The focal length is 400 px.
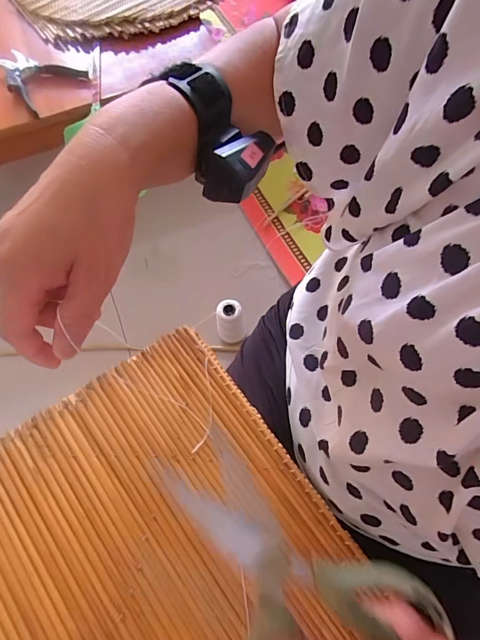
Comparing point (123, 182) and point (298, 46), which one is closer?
point (123, 182)

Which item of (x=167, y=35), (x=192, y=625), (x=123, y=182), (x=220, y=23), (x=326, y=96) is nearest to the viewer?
(x=123, y=182)

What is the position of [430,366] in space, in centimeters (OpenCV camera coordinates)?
(10.8, 2.7, 23.0)

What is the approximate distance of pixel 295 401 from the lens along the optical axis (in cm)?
38.7

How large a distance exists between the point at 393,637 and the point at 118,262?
0.26 meters

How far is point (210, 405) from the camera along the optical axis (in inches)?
14.87

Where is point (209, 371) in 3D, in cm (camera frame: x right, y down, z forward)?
(-3.1, 5.1, 39.6)

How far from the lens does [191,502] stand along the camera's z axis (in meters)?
0.34

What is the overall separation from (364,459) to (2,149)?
86.4 centimetres

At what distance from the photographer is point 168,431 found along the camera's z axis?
0.36 metres

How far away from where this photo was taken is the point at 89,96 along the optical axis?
771 millimetres

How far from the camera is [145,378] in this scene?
1.256 feet

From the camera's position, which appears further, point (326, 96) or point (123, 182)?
point (326, 96)

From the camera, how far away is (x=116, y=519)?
329mm

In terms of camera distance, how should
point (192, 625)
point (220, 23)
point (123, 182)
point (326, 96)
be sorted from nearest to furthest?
point (123, 182), point (326, 96), point (192, 625), point (220, 23)

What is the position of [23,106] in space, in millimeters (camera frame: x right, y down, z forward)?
(-422, -415, 770)

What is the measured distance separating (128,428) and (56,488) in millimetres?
74

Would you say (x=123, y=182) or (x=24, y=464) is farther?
(x=24, y=464)

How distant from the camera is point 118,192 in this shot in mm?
221

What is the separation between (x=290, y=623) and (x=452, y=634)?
0.09m

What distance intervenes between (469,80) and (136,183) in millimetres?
172

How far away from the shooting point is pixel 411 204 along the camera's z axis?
9.20 inches

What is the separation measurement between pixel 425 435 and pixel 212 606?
21.3 cm
